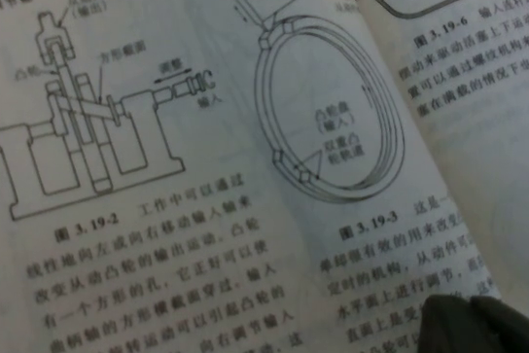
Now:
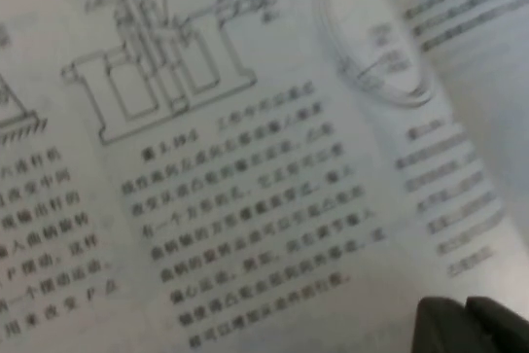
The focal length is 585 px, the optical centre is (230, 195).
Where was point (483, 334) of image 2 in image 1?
on the gripper
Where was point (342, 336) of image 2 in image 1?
out of view
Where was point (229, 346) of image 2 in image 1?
out of view
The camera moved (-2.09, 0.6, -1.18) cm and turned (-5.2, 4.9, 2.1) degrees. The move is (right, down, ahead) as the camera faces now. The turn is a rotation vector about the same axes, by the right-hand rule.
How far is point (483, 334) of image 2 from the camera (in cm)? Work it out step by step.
Same point in image 1: it moves with the camera, so can't triangulate
Depth ~ 9.6 cm
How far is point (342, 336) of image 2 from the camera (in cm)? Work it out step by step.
Same point in image 1: out of view, so can't triangulate
Depth ~ 13.2 cm
